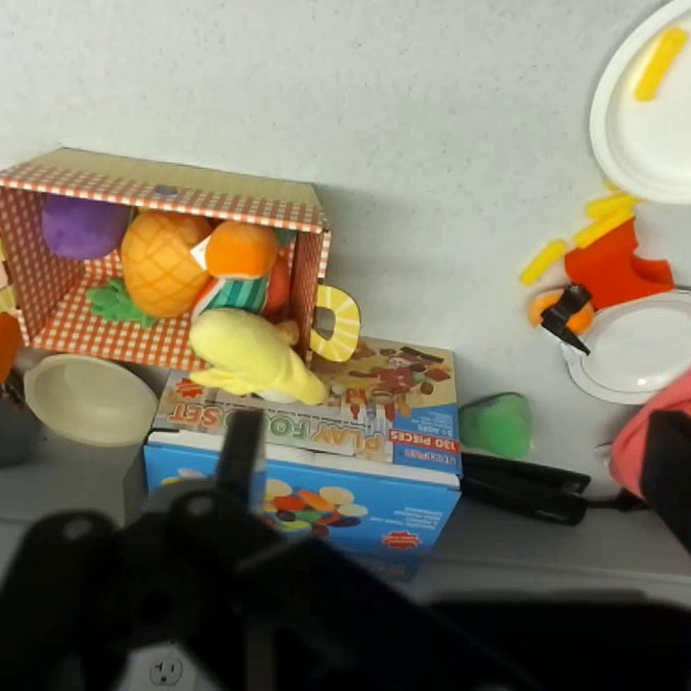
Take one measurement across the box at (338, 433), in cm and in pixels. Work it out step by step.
Real size ≈ 27.7 cm
Edge pixels: (171, 373), (457, 477)
Apparent size = sqrt((457 - 171)^2 + (477 - 373)^2) = 304 px
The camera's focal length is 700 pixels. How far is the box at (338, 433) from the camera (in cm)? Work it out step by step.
Depth = focal length * real size / apparent size = 700 * 27.7 / 304 = 63.8 cm
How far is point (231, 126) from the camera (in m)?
0.582
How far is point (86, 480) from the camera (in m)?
0.915
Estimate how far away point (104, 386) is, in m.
0.814
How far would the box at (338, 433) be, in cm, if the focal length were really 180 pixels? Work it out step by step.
Depth = focal length * real size / apparent size = 180 * 27.7 / 304 = 16.4 cm
